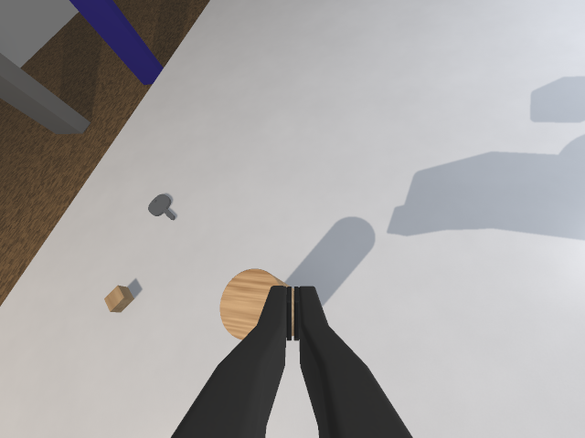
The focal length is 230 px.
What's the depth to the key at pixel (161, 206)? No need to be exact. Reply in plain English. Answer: Its depth is about 0.28 meters.
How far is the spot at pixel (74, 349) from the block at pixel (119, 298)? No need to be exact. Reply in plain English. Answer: Best guess: 0.07 meters.
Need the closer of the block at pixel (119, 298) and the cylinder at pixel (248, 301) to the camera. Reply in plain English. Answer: The nearer one is the cylinder.
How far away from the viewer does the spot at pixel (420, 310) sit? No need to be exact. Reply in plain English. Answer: It's about 0.17 meters away.
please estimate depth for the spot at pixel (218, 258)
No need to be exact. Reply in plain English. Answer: 0.23 meters from the camera.
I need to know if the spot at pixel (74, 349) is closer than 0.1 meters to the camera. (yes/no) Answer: no
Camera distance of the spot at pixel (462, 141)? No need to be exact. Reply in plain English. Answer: About 0.22 meters.
